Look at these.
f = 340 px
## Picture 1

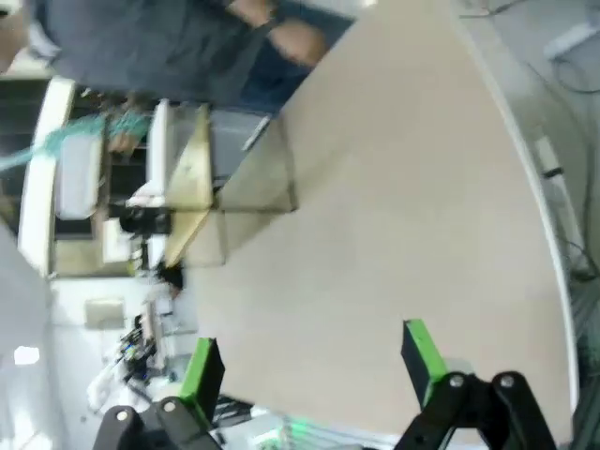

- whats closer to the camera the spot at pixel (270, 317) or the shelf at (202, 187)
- The shelf at (202, 187).
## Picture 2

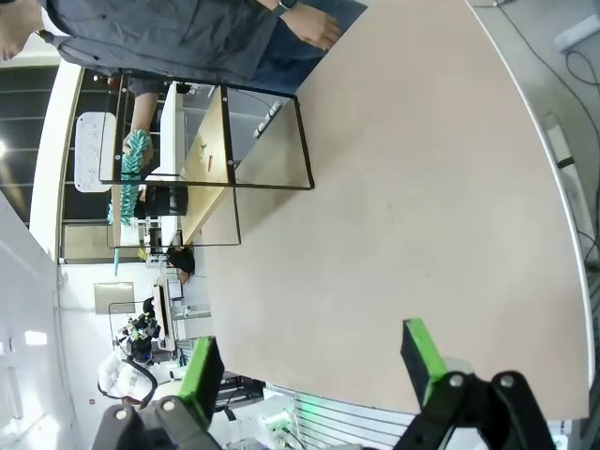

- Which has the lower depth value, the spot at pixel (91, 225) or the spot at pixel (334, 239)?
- The spot at pixel (334, 239).
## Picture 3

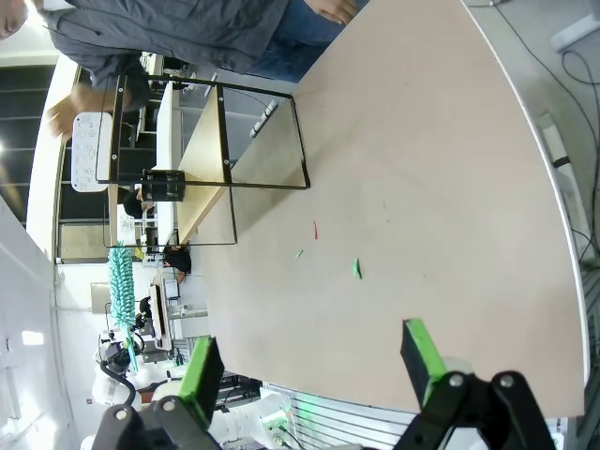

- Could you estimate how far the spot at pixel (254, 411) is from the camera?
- Approximately 95.4 centimetres.
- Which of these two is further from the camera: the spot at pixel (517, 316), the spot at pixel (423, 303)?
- The spot at pixel (423, 303).
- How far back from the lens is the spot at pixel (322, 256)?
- Approximately 58.5 centimetres.
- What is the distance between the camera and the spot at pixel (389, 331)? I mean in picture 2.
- Approximately 45.5 centimetres.
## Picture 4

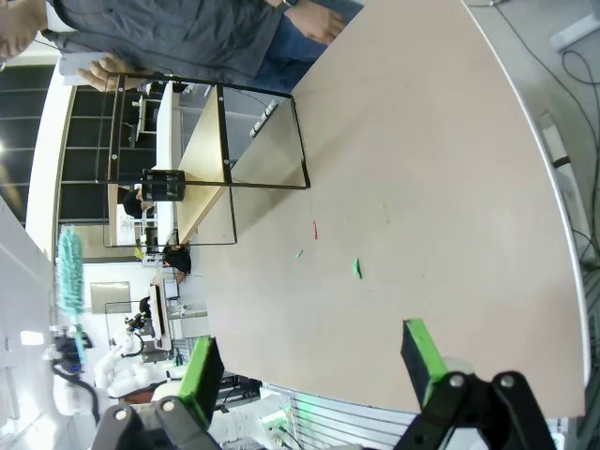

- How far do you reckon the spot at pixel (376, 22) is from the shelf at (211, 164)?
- Approximately 34.1 centimetres.
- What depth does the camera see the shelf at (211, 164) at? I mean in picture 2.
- Approximately 55.2 centimetres.
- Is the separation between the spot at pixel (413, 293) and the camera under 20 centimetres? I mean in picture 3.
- No.
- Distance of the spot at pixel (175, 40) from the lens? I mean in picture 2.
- Approximately 55.9 centimetres.
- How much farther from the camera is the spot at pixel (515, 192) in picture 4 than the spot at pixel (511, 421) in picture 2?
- 21.3 centimetres.
